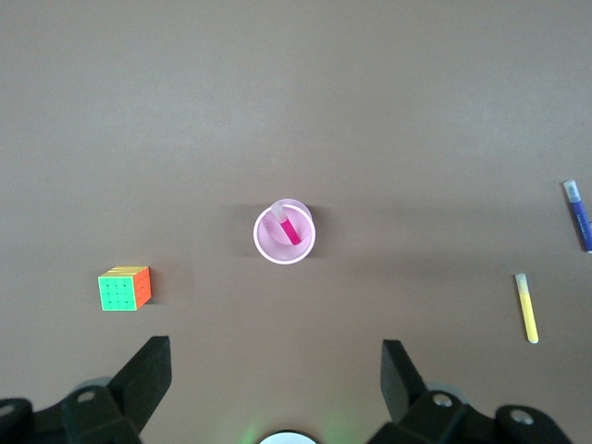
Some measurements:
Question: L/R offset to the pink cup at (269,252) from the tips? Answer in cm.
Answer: left 3.5

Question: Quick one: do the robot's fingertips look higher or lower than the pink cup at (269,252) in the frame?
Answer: lower

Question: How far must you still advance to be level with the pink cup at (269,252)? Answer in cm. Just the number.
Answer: 38.8

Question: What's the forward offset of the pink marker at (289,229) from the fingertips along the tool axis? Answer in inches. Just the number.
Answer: 16.2

